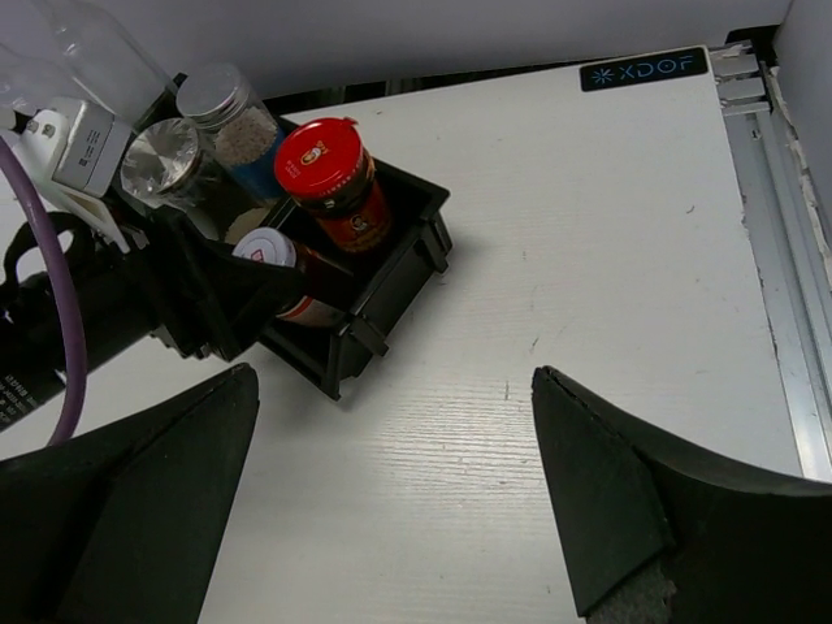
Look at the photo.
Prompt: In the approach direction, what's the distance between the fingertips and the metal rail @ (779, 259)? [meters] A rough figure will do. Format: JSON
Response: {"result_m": 0.20}

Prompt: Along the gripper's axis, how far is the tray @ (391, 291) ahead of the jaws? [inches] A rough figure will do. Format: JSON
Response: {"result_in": 7}

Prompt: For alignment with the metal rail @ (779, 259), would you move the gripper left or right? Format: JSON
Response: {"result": "right"}

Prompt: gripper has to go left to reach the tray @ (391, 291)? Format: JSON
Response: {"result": true}

